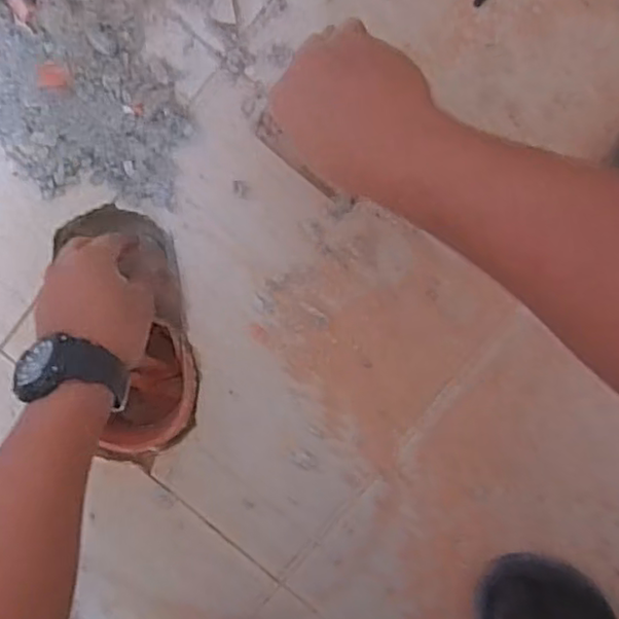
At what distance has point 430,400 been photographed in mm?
547

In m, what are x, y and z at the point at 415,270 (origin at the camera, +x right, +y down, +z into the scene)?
(0.083, -0.030, 0.540)

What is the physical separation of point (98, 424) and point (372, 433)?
0.226 metres

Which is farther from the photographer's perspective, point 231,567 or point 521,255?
point 231,567

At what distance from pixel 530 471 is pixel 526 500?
0.079ft

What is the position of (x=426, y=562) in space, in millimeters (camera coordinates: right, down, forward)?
(94, 207, 556)

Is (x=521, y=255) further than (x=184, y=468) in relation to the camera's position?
No

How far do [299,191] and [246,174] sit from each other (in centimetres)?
4.5

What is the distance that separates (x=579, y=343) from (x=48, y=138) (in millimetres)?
426

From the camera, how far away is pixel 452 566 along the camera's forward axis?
0.557 meters

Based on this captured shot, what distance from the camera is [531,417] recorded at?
1.785ft

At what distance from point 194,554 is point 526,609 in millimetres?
268

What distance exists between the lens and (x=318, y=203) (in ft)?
1.757

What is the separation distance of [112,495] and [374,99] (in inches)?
15.11

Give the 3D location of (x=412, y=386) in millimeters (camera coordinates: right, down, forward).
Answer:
(82, 62, 547)

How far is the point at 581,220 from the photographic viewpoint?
289 millimetres

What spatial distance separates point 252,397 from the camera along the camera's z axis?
1.796ft

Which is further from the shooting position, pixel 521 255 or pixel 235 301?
pixel 235 301

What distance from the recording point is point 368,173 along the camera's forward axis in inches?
14.57

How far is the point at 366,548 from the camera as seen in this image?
55.6 centimetres

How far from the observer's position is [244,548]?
0.560 meters
